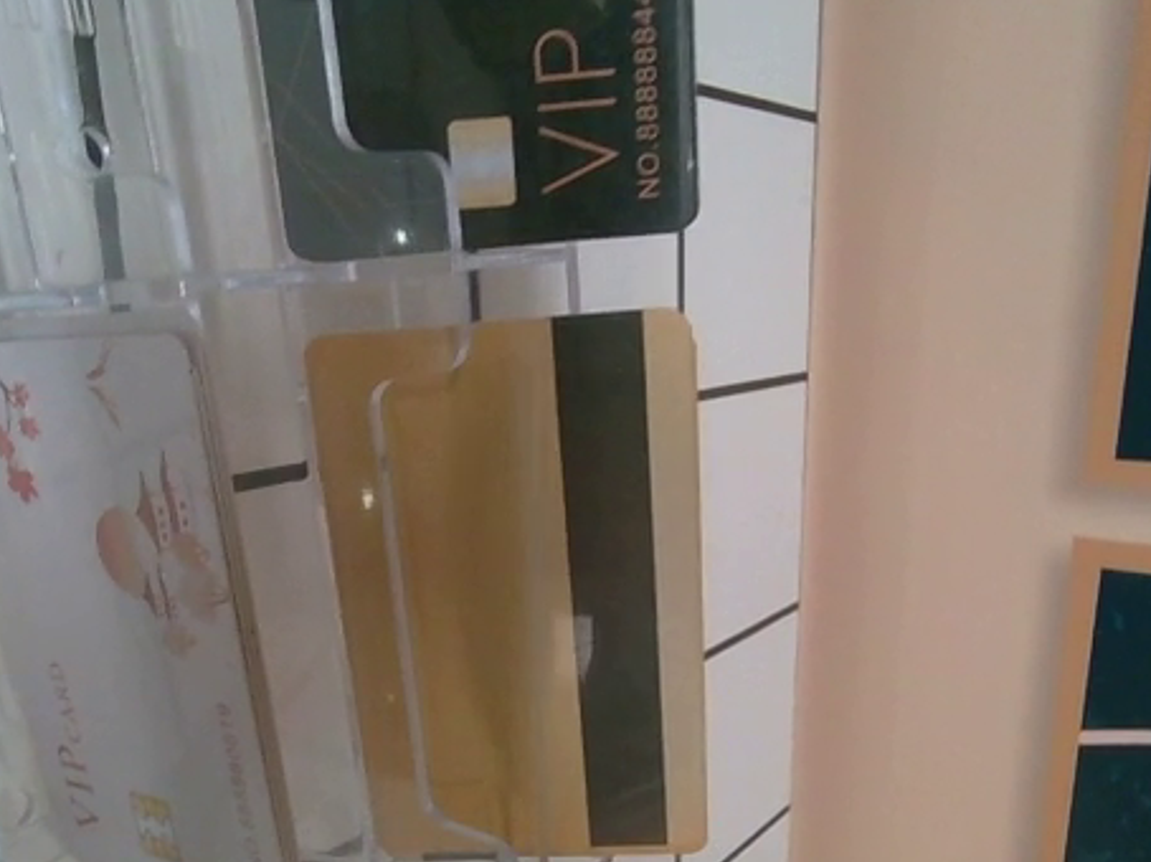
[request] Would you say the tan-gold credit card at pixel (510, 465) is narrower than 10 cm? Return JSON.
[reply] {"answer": true}
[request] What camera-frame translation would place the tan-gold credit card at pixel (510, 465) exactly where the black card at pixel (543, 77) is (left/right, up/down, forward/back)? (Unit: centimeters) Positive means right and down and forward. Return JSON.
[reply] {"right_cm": 0.4, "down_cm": -4.7, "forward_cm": -1.2}
